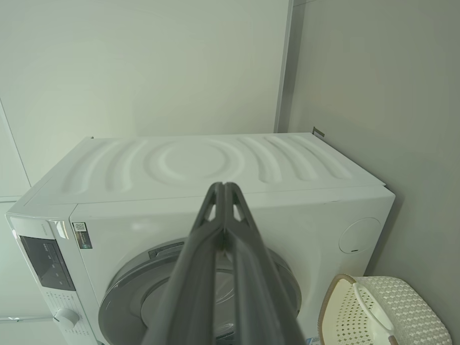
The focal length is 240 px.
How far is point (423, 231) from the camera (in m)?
0.525
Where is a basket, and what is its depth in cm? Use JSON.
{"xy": [394, 297], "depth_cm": 50.8}
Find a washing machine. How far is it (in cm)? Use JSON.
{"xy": [196, 163], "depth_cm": 68.0}
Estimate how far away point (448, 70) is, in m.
0.454
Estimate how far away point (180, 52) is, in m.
0.954
